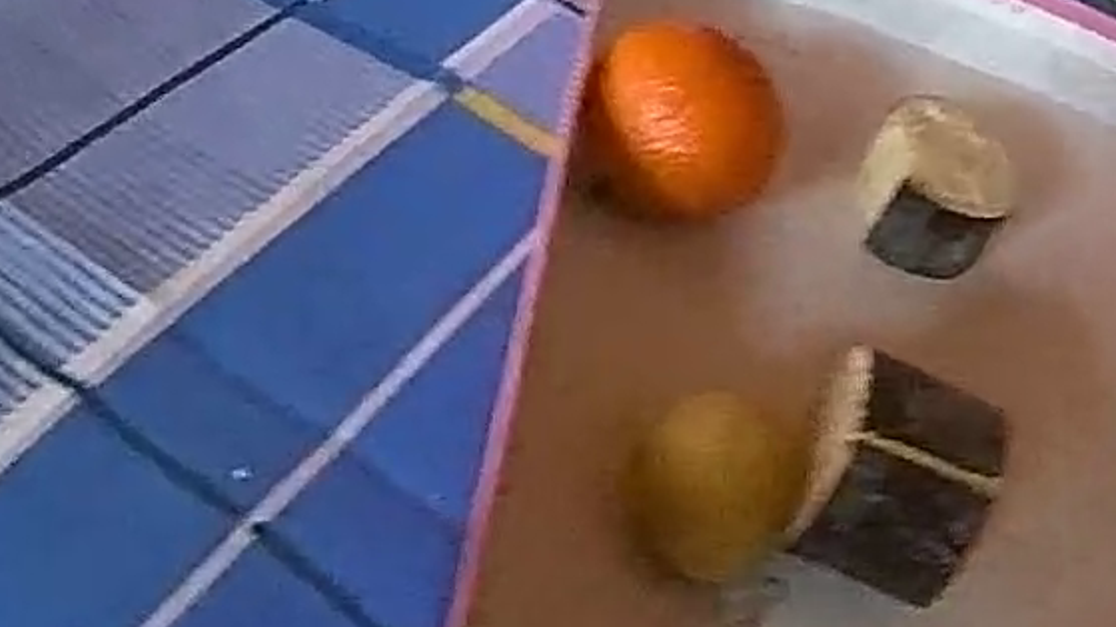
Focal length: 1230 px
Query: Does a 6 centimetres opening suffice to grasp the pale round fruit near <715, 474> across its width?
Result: yep
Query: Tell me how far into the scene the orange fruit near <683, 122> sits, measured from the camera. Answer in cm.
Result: 21.6 centimetres, roughly.
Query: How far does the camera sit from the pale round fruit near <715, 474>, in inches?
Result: 7.0 inches from the camera.
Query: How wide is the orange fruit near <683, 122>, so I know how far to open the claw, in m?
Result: Maybe 0.038 metres.
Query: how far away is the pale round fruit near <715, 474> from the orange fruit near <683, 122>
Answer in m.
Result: About 0.071 metres apart.
